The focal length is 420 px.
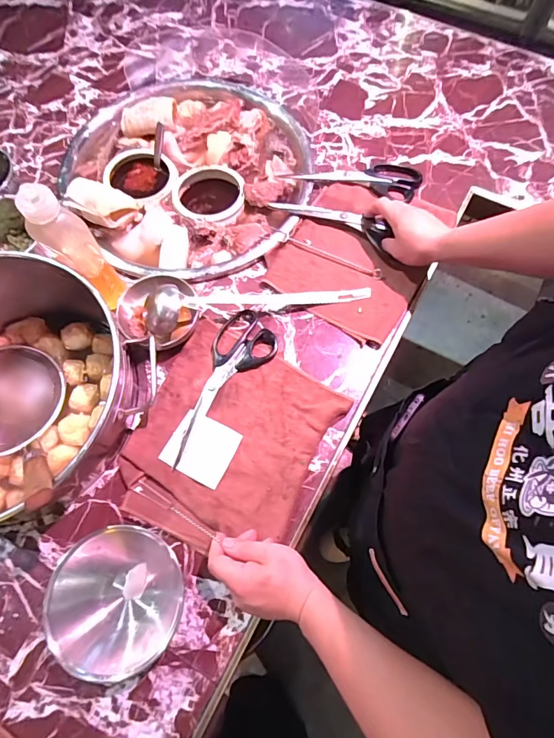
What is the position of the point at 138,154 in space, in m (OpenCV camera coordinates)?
(-0.248, -0.386, 0.754)

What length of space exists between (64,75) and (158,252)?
49.3cm

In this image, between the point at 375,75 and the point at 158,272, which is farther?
the point at 375,75

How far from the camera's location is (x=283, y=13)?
3.087 feet

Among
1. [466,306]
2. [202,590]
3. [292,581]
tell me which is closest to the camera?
[292,581]

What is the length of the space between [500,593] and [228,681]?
1.254 feet

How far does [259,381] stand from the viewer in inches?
23.88

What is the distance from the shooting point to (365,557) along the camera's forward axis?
488 millimetres

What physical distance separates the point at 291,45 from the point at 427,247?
0.643m

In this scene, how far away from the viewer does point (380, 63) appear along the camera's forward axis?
850 mm

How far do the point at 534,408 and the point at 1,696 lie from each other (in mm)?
629

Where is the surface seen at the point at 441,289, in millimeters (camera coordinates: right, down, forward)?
(612, -296, 1567)

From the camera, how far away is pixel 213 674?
487 mm

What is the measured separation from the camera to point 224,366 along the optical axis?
604 mm

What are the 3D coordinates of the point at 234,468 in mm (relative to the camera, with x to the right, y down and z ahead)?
(-56, 133, 560)

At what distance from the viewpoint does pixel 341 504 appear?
4.280 feet

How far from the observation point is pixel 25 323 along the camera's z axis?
710mm

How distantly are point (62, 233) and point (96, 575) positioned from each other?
1.311 ft

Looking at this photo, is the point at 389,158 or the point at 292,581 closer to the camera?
the point at 292,581

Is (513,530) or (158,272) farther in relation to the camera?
(158,272)

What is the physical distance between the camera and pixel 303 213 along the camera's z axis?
694mm

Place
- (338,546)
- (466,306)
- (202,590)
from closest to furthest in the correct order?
(202,590), (338,546), (466,306)

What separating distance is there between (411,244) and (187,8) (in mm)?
823
